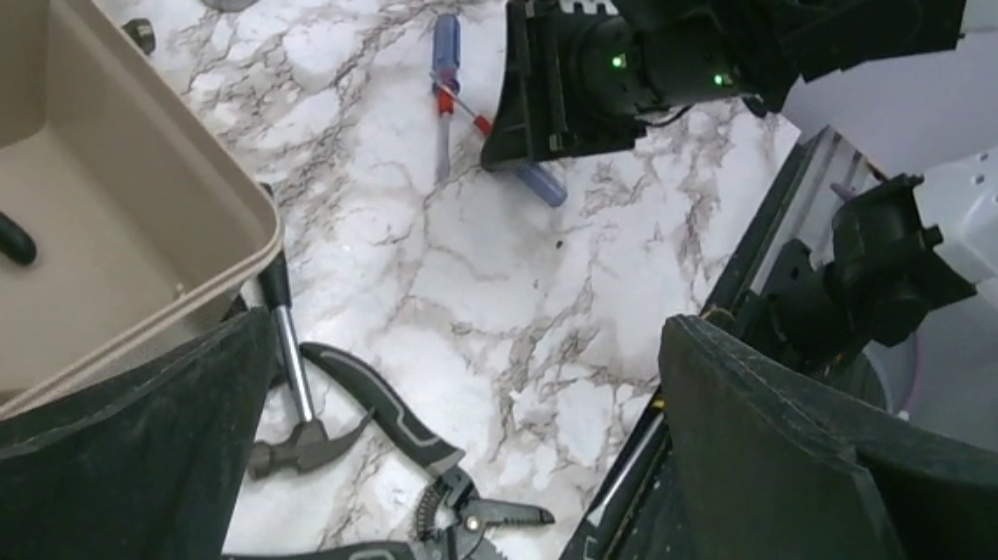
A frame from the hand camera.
* **the pliers at x=442, y=548 left/right of gripper:** left
* **axial distance tip to the pliers at x=442, y=548 (cm):** 2
